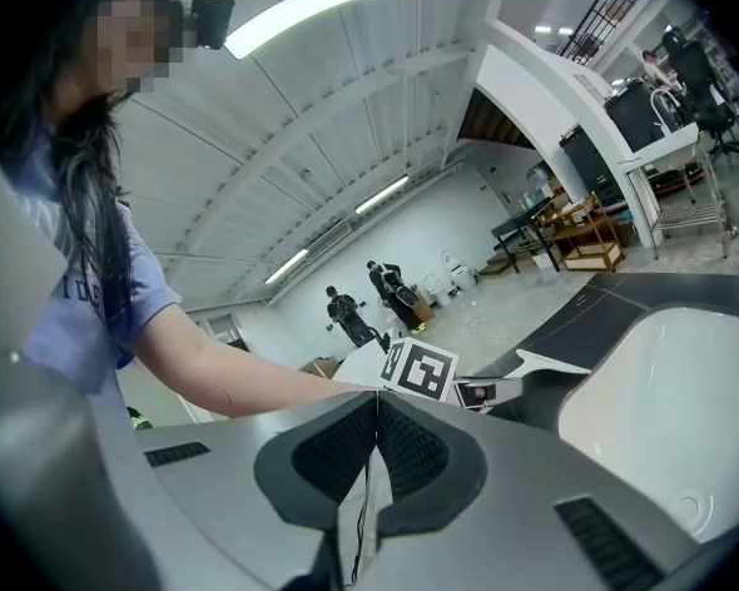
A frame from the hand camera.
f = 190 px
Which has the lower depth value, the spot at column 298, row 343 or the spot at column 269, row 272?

Should be the spot at column 269, row 272.

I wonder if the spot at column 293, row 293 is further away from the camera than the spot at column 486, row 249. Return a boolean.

true

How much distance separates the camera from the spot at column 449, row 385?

Around 0.18 metres.

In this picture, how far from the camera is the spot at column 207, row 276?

The depth is 2.68 metres.

